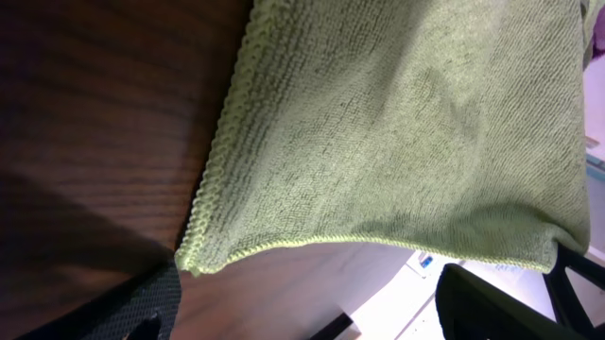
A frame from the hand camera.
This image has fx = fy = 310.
claw alignment to the green cloth seen at (400, 138) - Right 0.045 meters, up 0.023 meters
axial distance tip to the green cloth seen at (400, 138) - 0.065 meters
